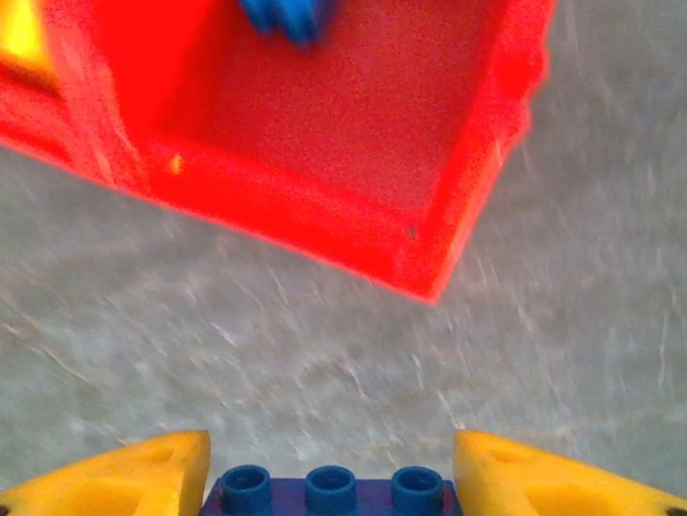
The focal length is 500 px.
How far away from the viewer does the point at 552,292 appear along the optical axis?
18.8 centimetres

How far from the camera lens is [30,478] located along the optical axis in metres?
0.210

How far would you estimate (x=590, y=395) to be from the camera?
0.184m

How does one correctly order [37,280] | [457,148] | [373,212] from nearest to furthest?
[457,148], [373,212], [37,280]

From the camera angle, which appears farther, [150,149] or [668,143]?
[668,143]

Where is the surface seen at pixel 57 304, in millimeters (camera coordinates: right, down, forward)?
(-124, 20, 213)

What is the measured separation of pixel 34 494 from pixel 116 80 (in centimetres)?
11.9

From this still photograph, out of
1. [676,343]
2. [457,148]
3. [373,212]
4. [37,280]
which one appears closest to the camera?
[457,148]

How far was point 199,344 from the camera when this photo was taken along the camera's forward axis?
204 millimetres

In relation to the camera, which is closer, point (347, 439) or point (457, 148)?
point (457, 148)

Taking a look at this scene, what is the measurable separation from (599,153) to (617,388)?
8.7 cm

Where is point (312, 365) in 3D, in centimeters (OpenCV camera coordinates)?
(-1.2, 4.2, 19.7)

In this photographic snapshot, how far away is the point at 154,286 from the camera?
0.681ft

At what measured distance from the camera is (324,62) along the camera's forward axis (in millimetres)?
201

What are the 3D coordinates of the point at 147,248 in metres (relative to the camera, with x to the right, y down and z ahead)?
(-0.083, -0.004, 0.209)

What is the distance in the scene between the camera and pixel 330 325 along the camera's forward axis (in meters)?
0.197

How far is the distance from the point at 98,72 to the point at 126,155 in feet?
0.093

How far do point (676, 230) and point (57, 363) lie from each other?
0.252 meters

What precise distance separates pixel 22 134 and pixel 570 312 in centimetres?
21.1

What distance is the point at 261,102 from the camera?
0.203 m

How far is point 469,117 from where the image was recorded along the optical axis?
4.73 inches

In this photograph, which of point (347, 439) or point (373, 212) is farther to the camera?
point (347, 439)
